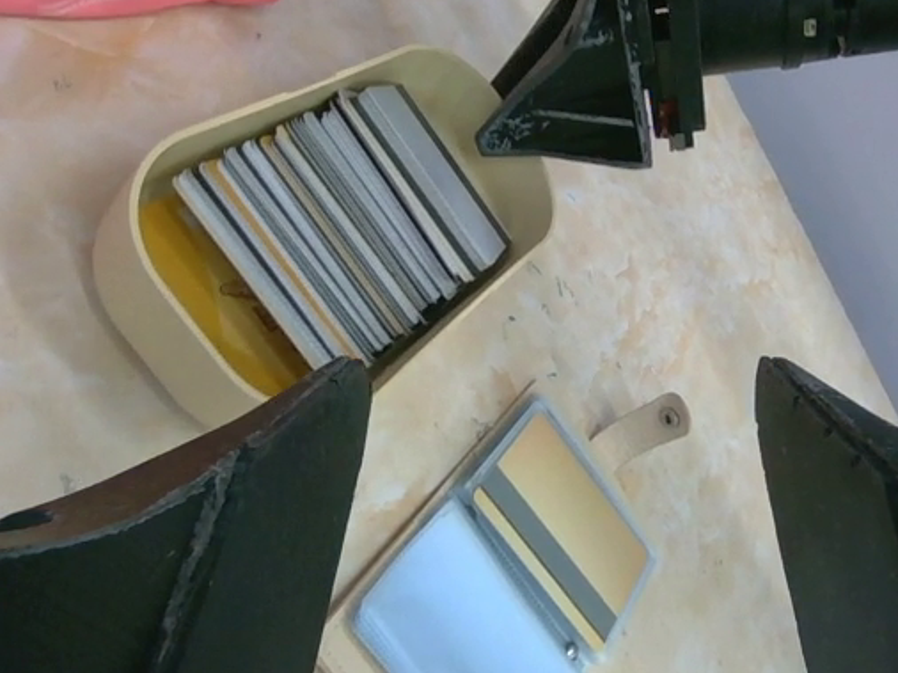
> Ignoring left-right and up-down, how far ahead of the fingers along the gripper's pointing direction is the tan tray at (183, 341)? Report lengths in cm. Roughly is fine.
4 centimeters
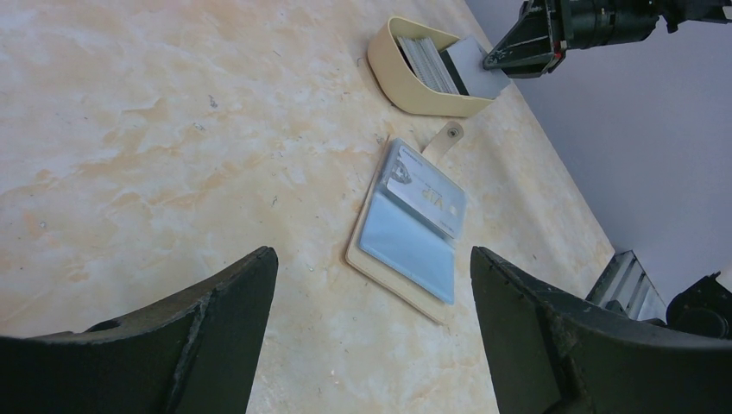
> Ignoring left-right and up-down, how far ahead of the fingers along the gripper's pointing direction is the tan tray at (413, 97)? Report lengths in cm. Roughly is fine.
25 centimeters
